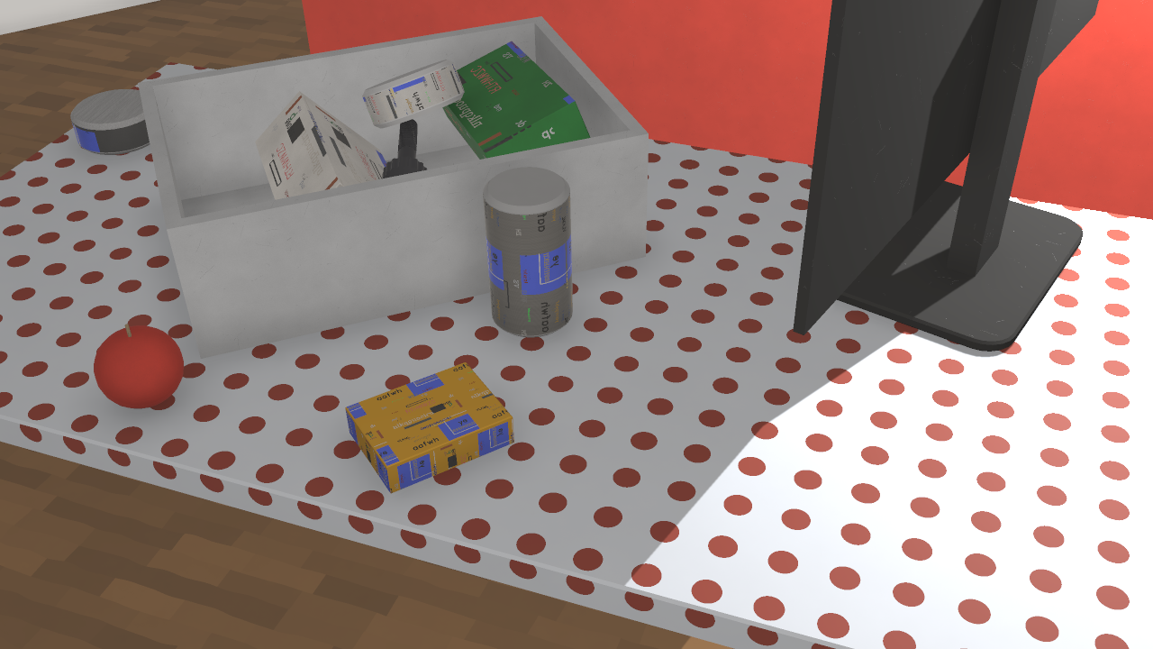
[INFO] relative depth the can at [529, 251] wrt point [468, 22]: -26.0 inches
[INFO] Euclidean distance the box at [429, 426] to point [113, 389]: 9.2 inches
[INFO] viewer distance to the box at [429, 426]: 32.6 inches
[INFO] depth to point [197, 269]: 35.0 inches
